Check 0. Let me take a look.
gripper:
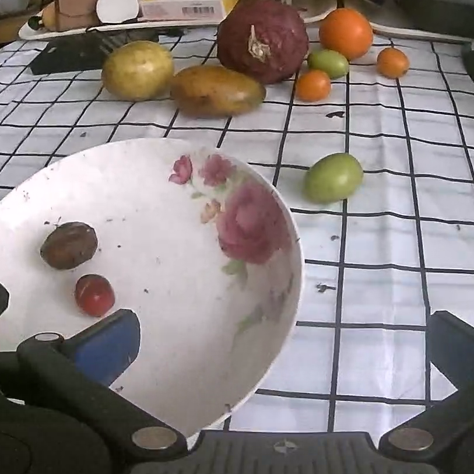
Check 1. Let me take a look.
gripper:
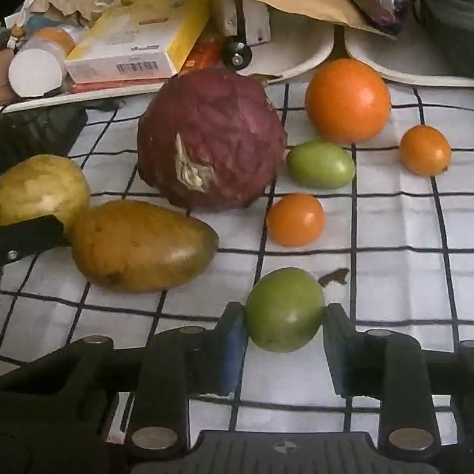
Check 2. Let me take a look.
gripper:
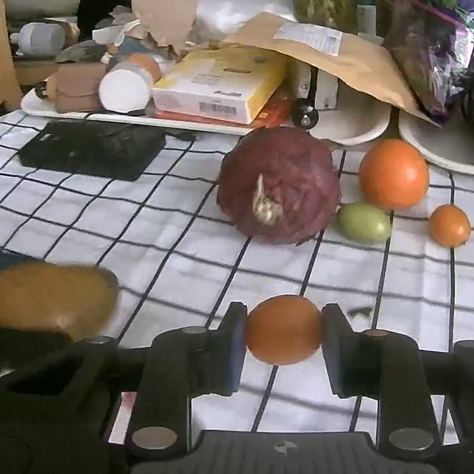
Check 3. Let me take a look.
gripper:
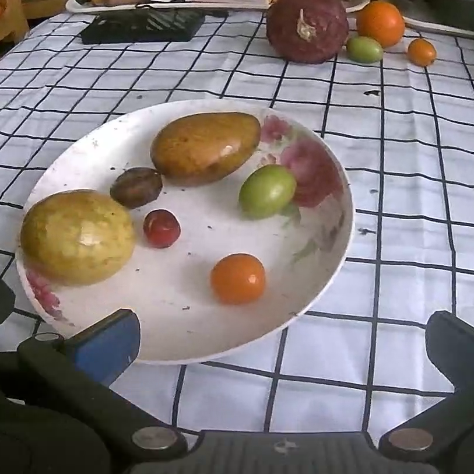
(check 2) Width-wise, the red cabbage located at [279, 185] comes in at 77 mm.
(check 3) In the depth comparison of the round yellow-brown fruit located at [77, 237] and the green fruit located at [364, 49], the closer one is the round yellow-brown fruit.
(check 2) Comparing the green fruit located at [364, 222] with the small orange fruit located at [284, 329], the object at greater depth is the green fruit.
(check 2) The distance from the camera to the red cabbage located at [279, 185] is 252 mm.
